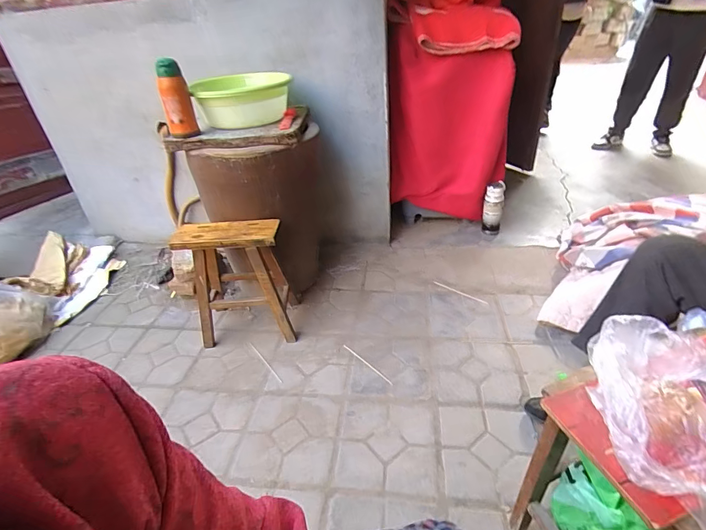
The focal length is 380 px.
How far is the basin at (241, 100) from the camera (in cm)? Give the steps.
Edges: (189, 89), (292, 79)
True size ≈ 34.2 cm
Size in the image = sqrt((292 - 189)^2 + (89 - 79)^2) = 103 px
Depth = focal length * true size / size in the image = 380 * 34.2 / 103 = 126.2 cm
